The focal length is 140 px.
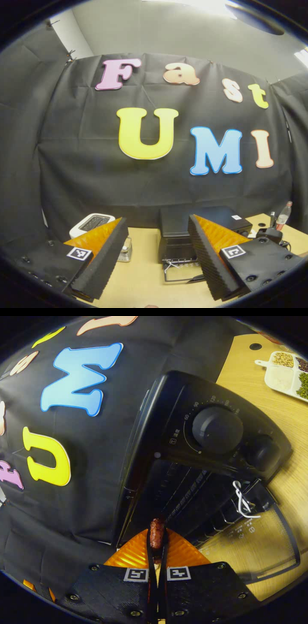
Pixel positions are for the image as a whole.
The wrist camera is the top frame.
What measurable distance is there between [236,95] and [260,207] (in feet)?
3.259

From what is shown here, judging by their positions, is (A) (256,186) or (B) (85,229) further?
(A) (256,186)

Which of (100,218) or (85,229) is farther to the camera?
(100,218)

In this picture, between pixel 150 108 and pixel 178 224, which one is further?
pixel 150 108

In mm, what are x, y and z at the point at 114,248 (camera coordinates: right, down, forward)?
(-34, 90, 85)

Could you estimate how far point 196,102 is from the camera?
79.9 centimetres

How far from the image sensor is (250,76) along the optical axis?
33.99 inches

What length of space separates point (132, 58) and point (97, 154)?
85.9cm

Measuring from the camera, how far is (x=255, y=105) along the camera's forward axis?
2.755 ft

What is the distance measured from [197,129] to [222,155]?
0.798 feet

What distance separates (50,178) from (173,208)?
72.8cm

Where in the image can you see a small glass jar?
(125, 253)

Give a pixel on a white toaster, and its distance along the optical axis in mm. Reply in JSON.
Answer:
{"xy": [92, 222], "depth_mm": 439}

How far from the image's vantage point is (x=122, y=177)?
703 mm

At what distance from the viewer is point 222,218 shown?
43.9cm

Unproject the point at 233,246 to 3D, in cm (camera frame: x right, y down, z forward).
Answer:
(5.4, 7.2, 6.0)

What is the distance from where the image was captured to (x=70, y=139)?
68.3cm

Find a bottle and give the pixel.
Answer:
[283,213]

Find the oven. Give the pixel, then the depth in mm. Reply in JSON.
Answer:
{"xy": [180, 235], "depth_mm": 352}

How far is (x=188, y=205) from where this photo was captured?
716 millimetres

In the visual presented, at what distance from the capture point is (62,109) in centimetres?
69.2
